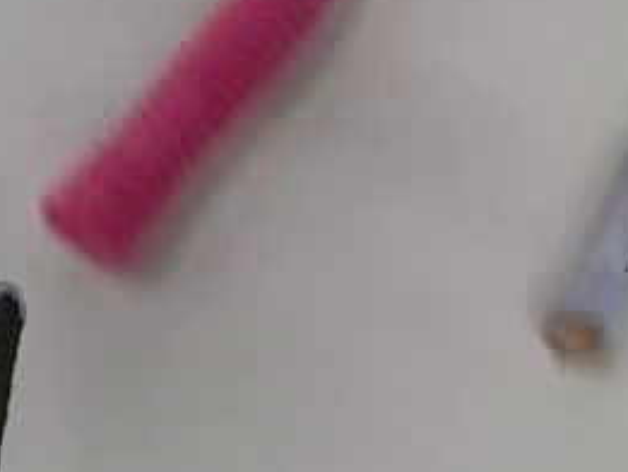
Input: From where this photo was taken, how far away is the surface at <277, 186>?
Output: The depth is 22.4 cm.
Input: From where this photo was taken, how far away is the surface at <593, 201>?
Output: The depth is 22.2 cm.
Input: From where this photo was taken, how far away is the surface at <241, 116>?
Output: The depth is 22.9 cm.
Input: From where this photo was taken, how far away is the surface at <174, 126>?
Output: The depth is 21.7 cm.
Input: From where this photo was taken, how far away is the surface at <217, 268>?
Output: The depth is 21.5 cm.
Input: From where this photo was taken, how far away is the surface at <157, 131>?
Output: The depth is 21.6 cm.
